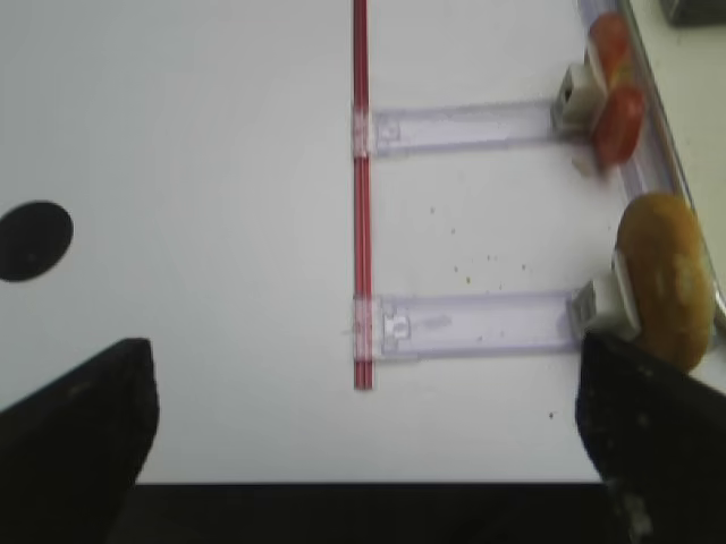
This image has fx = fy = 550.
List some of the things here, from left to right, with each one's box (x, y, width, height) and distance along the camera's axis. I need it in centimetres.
black round disc: [0, 202, 73, 80], 37.0 cm
red rod: [353, 0, 20, 390], 30.8 cm
clear plastic strip: [356, 291, 223, 69], 31.8 cm
clear plastic strip: [368, 101, 189, 55], 37.0 cm
white plastic block: [551, 63, 55, 72], 33.0 cm
white plastic block: [569, 250, 72, 90], 26.6 cm
orange-brown toy potato: [616, 194, 99, 178], 24.2 cm

